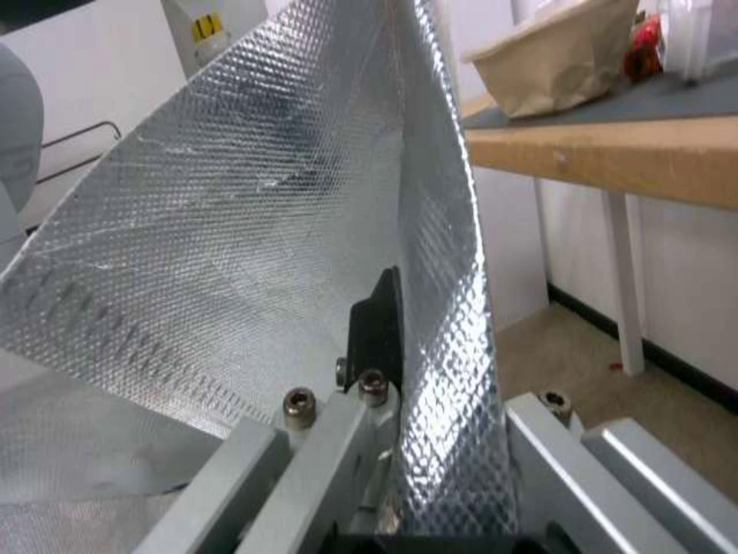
From the viewpoint of this photo, the spot at (655, 68) is 315 mm away.
From the viewpoint of this photo, the spot at (221, 405) is 182 mm away.
From the viewpoint of this photo, the spot at (619, 151) is 209 mm away.
From the viewpoint of this photo, the spot at (690, 27) is 224 mm away.
From the viewpoint of this photo, the spot at (682, 332) is 982 mm away.
From the viewpoint of this photo, the spot at (704, 224) is 848 mm away.
